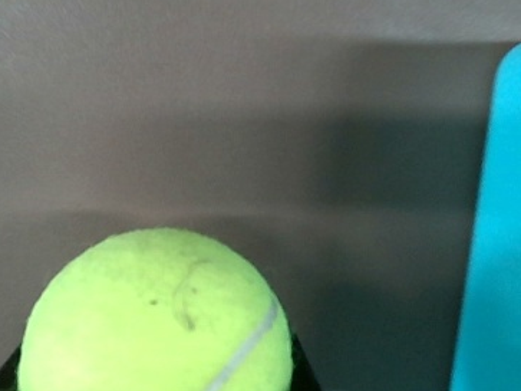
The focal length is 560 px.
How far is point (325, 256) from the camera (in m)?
0.177
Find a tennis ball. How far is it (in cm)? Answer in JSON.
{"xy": [157, 362], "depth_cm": 11.0}
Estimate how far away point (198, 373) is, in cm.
11.0
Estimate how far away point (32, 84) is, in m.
0.165
